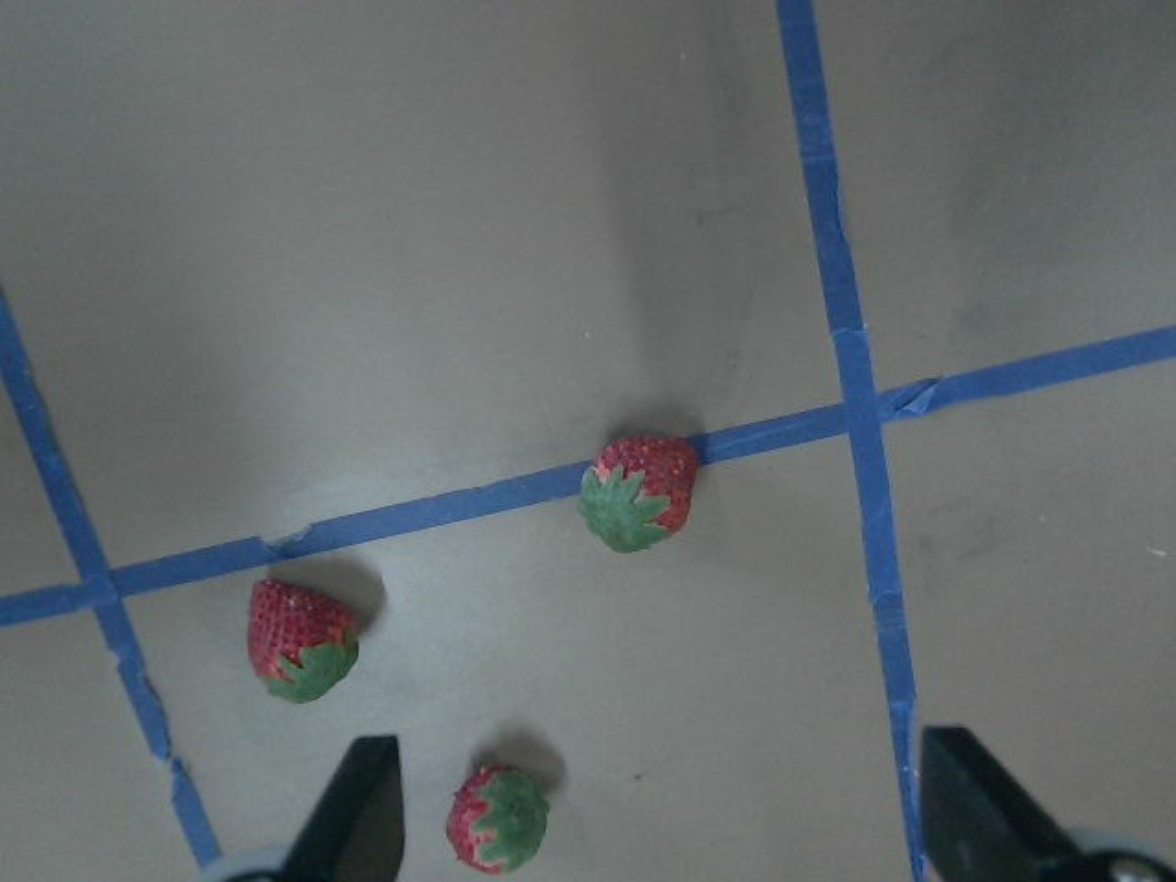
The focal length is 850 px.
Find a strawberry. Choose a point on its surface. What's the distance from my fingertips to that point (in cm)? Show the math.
Where the fingertips would meet: at (655, 751), depth: about 16.0 cm
Strawberry: at (304, 647), depth: about 24.3 cm
Forward = object depth - fingertip depth = 24.3 - 16.0 = 8.3 cm
Right of the fingertips: about -9.4 cm
Down from the fingertips: about 0.0 cm
Distance = sqrt(forward^2 + right^2 + down^2) = sqrt(8.3^2 + (-9.4)^2 + 0.0^2) = 12.5 cm
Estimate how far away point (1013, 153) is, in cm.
24.0
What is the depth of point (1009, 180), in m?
0.242
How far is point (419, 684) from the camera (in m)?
0.279
